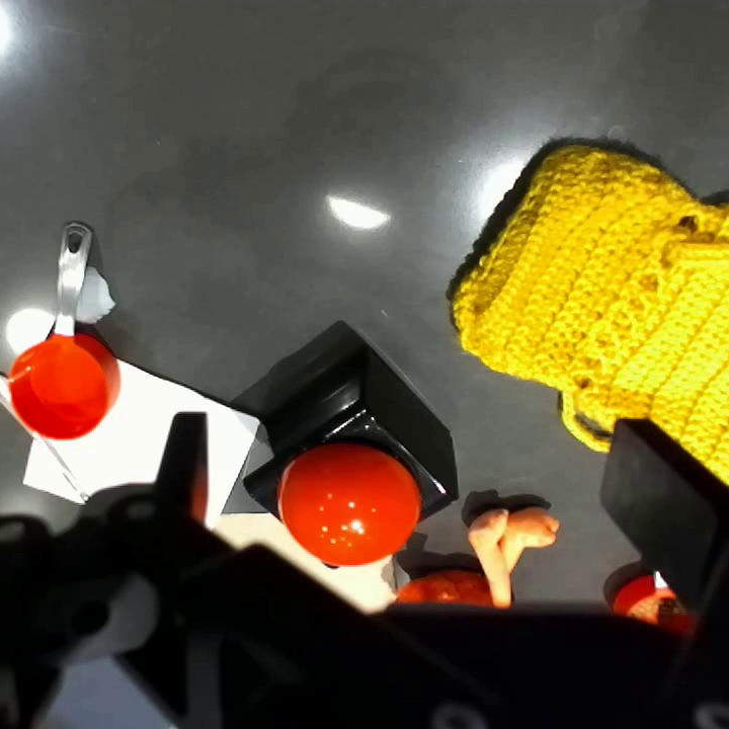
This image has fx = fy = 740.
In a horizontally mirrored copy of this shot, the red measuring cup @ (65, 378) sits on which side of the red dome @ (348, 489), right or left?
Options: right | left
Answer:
right
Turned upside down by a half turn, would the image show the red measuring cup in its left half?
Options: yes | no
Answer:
no
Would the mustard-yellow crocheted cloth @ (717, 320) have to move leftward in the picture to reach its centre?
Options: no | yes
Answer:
yes
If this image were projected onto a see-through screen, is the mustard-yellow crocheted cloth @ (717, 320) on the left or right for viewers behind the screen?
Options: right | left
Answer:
left
